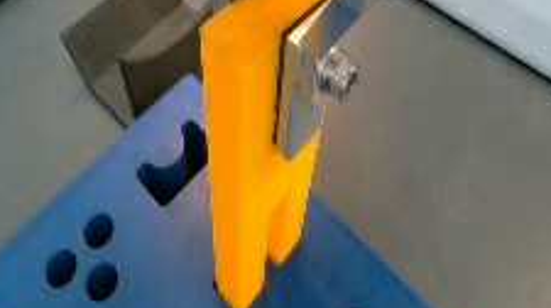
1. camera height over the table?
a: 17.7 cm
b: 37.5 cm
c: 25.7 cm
c
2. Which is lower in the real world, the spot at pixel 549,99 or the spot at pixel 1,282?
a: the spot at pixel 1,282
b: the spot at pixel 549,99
b
